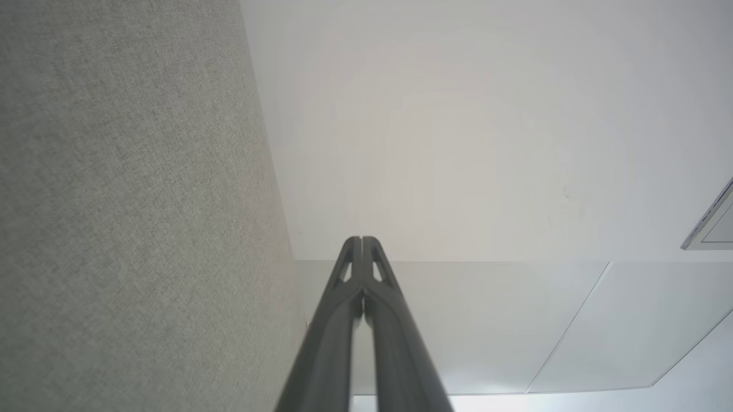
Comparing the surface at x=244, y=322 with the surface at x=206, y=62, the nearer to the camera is the surface at x=206, y=62.
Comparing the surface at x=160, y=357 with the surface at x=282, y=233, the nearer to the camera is the surface at x=160, y=357.
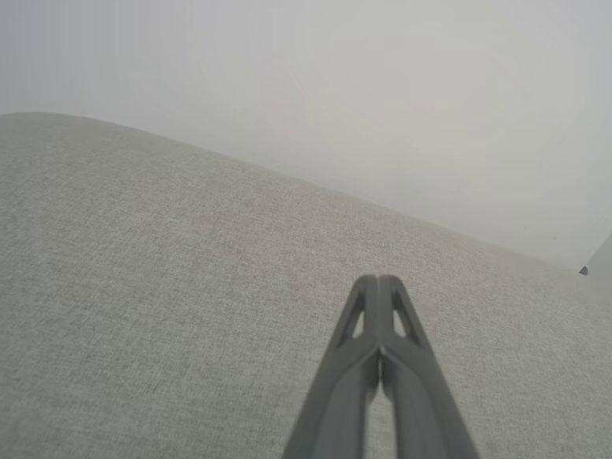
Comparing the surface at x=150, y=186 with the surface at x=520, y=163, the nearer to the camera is the surface at x=150, y=186.
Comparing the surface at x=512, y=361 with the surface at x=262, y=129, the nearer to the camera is the surface at x=512, y=361.
